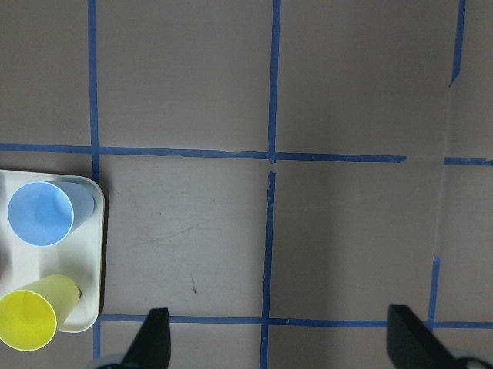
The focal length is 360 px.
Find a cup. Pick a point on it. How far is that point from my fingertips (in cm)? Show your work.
Where the fingertips would meet: at (276, 313), depth ≈ 16.0 cm
Cup: at (47, 211), depth ≈ 46.8 cm
Forward = object depth - fingertip depth = 46.8 - 16.0 = 30.8 cm
Right of the fingertips ≈ -27.6 cm
Down from the fingertips ≈ -2.4 cm
Distance = √(forward² + right² + down²) = √(30.8² + (-27.6)² + (-2.4)²) = 41.4 cm
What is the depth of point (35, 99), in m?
0.47
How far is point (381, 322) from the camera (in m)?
0.52
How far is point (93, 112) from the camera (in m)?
0.48
